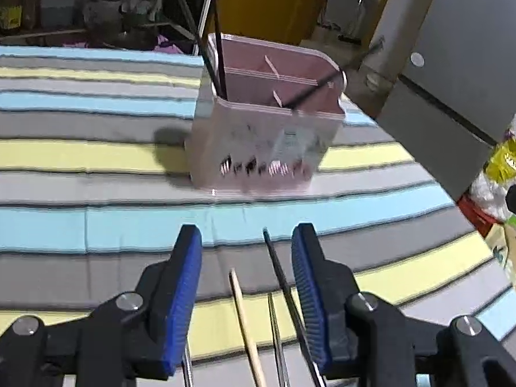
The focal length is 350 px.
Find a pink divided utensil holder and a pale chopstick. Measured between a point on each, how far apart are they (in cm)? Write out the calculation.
Pink divided utensil holder: pixel (248, 143), depth ~ 34.9 cm
Pale chopstick: pixel (241, 317), depth ~ 26.0 cm
Gap in the image plane ~ 13.9 cm
Depth gap = 34.9 - 26.0 = 8.9 cm
Distance = sqrt(gap in the image plane**2 + depth gap**2) = sqrt(13.9**2 + 8.9**2) = 16.5 cm
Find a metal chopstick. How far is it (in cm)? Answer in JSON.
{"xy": [276, 335], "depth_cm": 25.3}
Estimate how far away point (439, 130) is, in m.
1.193
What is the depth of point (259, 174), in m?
0.381
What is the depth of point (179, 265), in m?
0.094
